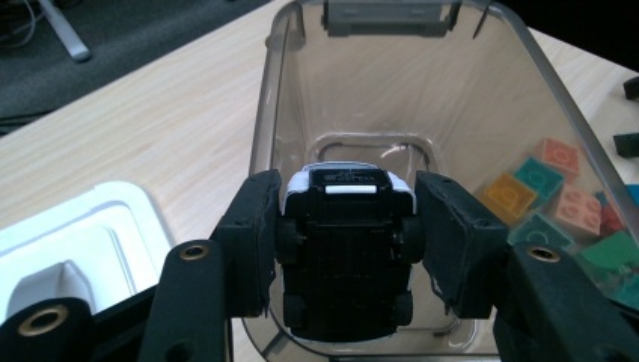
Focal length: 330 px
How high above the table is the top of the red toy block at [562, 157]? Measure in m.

About 0.121 m

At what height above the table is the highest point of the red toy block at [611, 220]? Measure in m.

About 0.124 m

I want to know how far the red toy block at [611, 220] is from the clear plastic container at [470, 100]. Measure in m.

About 0.146 m

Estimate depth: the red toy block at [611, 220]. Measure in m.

About 0.141 m

